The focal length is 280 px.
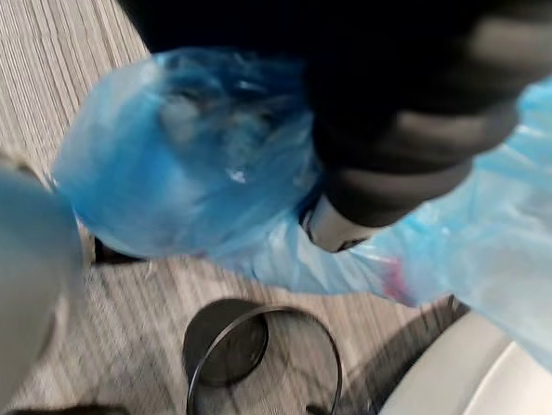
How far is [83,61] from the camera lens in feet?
1.66

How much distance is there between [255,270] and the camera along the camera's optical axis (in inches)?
5.39

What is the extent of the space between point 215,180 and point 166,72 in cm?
4.2

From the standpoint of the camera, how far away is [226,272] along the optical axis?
602mm

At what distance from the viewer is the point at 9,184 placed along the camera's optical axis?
0.396ft

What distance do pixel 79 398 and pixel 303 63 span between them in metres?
0.65

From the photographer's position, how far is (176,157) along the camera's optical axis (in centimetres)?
10.6

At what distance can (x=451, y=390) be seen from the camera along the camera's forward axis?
446 millimetres

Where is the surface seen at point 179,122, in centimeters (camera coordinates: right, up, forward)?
(-3.2, 2.9, 9.7)

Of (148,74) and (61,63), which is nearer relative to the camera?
(148,74)

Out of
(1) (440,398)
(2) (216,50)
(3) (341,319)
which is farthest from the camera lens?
(3) (341,319)

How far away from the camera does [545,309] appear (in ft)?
0.51

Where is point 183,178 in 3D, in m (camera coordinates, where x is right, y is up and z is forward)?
(-0.036, 0.011, 0.112)

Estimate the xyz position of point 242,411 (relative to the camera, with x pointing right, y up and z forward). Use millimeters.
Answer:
(-73, -440, 594)

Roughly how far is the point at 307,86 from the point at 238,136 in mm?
40

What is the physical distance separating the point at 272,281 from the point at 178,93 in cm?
9.4

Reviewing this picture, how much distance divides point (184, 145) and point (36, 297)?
0.370 ft

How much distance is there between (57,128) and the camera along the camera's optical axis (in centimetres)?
48.0

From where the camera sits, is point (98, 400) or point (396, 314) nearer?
point (98, 400)

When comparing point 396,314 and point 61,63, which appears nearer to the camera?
point 61,63

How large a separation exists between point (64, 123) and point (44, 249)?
453 millimetres

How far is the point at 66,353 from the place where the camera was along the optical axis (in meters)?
0.48

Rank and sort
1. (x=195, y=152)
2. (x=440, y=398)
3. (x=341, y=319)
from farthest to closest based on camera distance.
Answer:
(x=341, y=319) → (x=440, y=398) → (x=195, y=152)
